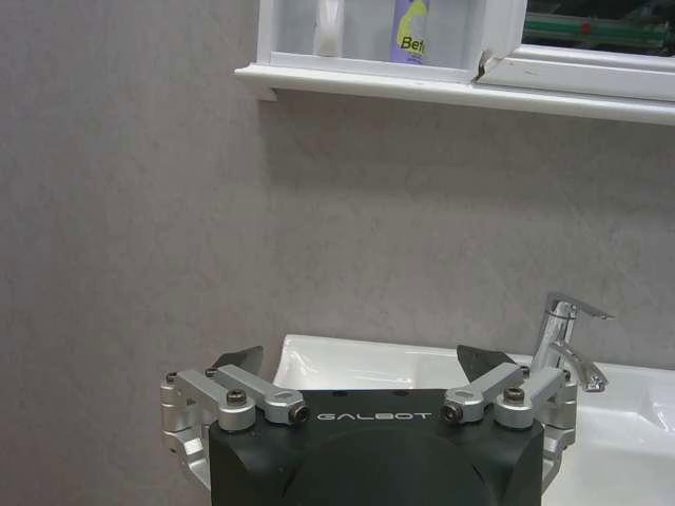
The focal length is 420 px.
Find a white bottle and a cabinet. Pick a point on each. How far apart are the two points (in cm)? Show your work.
White bottle: pixel (329, 23), depth ≈ 51.1 cm
Cabinet: pixel (369, 83), depth ≈ 50.0 cm
Offset across the image ≈ 9.3 cm
Depth offset = 51.1 − 50.0 = 1.1 cm
Distance = √(offset across the image² + depth offset²) = √(9.3² + 1.1²) = 9.4 cm
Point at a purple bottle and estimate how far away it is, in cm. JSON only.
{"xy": [413, 25], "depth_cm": 52.4}
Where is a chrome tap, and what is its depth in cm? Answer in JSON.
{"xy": [564, 337], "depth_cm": 57.5}
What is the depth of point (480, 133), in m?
0.622
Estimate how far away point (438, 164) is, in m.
0.631
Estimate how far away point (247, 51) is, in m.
0.612
